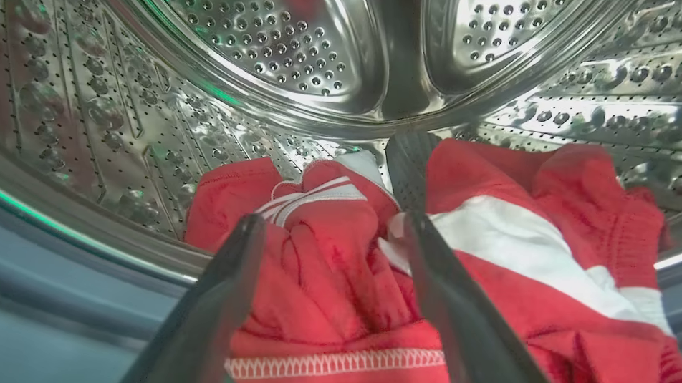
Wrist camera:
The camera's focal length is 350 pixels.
The photo places the spot at pixel (3, 209) at a depth of thirteen centimetres.
The range from the camera to the spot at pixel (373, 58) is thirty-six centimetres.
From the look of it, the spot at pixel (25, 179) is fourteen centimetres from the camera.
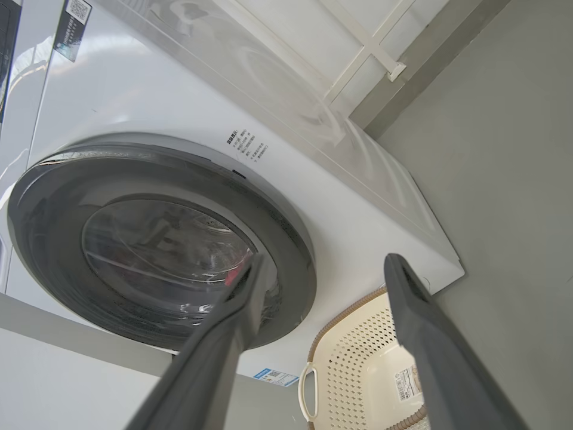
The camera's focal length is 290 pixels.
The photo places the spot at pixel (521, 74) at a depth of sixty-nine centimetres.
The range from the camera to the spot at pixel (393, 132) is one hundred thirteen centimetres.
From the look of it, the spot at pixel (413, 86) is one hundred eight centimetres from the camera.
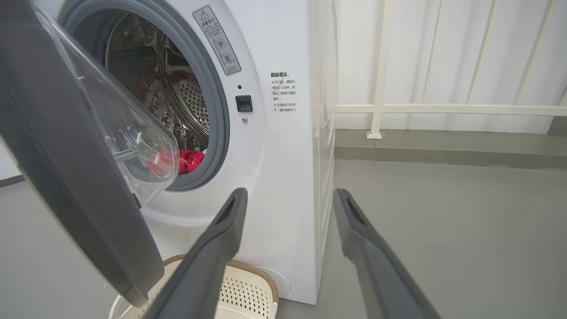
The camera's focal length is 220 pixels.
The photo places the spot at pixel (199, 44) at a depth of twenty-eight centimetres.
The range from the camera to the spot at pixel (297, 305) is fifty-one centimetres.
From the look of it, the spot at pixel (287, 185) is thirty-three centimetres from the camera.
